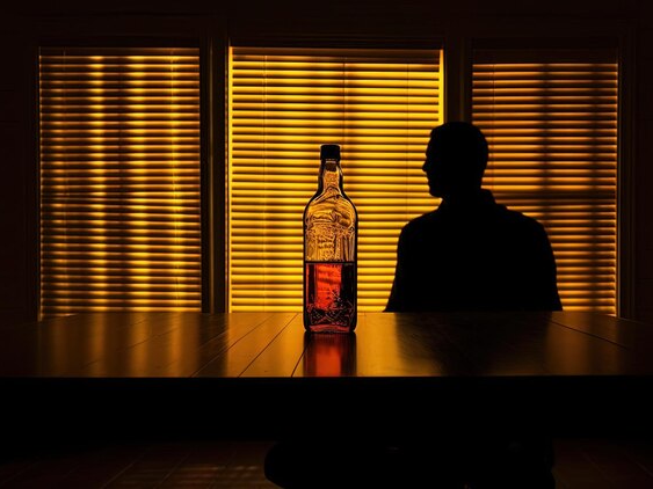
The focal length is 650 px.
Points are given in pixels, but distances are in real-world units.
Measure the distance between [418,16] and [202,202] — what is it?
52.9 inches

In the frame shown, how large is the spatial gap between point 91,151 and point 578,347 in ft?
8.84

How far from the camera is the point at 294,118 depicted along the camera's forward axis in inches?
123

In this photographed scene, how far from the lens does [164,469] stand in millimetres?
2659

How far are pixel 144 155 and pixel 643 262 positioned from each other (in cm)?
243

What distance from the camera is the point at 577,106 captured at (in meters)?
3.10

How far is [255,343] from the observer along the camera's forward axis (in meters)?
1.05

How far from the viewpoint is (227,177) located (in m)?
3.11

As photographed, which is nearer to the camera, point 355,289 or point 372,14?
point 355,289

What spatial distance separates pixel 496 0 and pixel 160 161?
1766 mm

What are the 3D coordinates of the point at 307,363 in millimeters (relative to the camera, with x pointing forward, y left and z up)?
(857, 24, -156)

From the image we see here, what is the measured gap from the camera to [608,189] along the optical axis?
3114 millimetres

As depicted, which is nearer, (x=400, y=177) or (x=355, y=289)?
(x=355, y=289)

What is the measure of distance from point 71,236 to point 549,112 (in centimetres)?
236

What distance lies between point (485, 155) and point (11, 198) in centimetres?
232

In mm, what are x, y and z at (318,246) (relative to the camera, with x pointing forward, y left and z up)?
(1232, 15, -3)

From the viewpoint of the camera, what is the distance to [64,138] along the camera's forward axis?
3140 millimetres

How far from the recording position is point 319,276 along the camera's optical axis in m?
1.12

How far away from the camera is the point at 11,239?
124 inches

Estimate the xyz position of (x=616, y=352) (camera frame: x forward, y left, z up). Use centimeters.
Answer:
(94, -42, -16)

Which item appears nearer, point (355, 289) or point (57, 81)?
point (355, 289)
